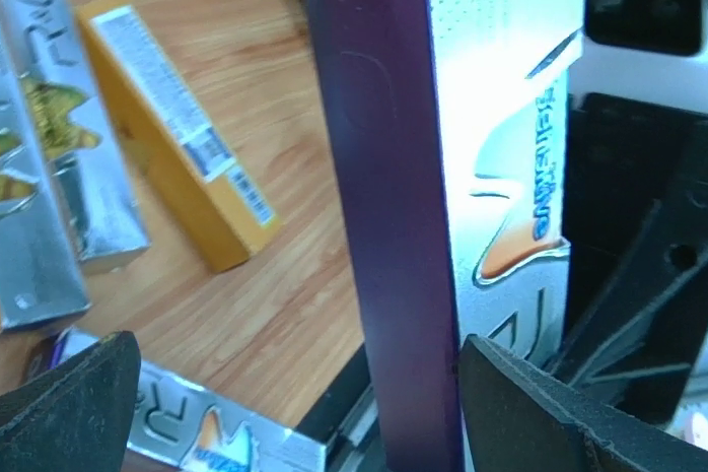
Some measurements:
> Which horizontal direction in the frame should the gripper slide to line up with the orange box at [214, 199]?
left
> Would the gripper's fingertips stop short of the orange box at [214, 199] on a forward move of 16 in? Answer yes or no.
no
